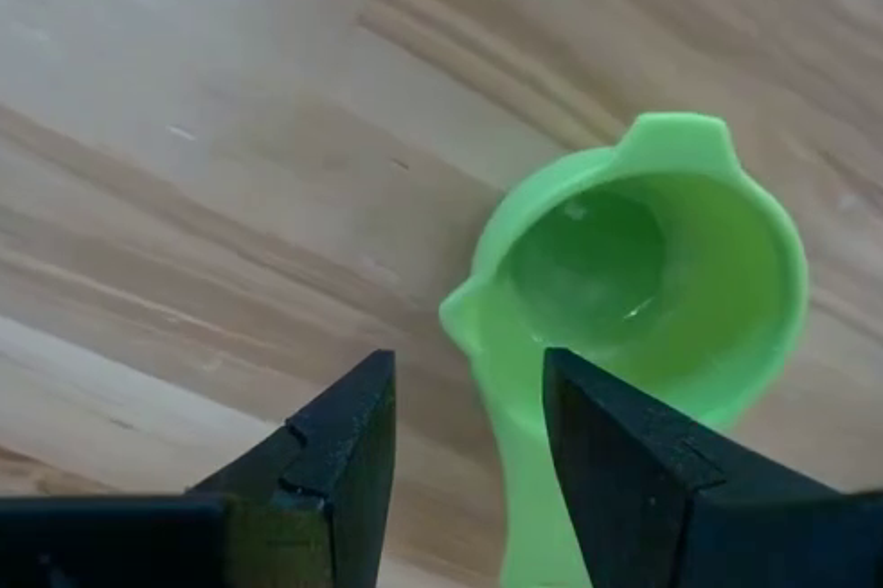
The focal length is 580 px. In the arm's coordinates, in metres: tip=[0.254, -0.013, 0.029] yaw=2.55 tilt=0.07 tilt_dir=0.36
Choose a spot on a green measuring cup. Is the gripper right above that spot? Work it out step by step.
Green measuring cup: at (639, 270)
Where the gripper would land: (474, 351)
Offset right in the picture ≈ 0.042 m
Offset up in the picture ≈ 0.003 m
Picture right, in the arm's axes = (cos(yaw), sin(yaw)) = (cos(2.55), sin(2.55)) = (-0.830, 0.558)
Picture up, in the arm's axes = (-sin(yaw), cos(yaw)) = (-0.558, -0.830)
Move = offset right × picture right + offset up × picture up = 0.042 × (-0.830, 0.558) + 0.003 × (-0.558, -0.830) = (-0.037, 0.021) m
Goal = tip + move = (0.254, -0.013) + (-0.037, 0.021) = (0.217, 0.008) m
Distance to move = √((-0.037)² + 0.021²) = 0.043 m
Lined up (within 0.02 m)? 0.043 ≥ 0.02, so no
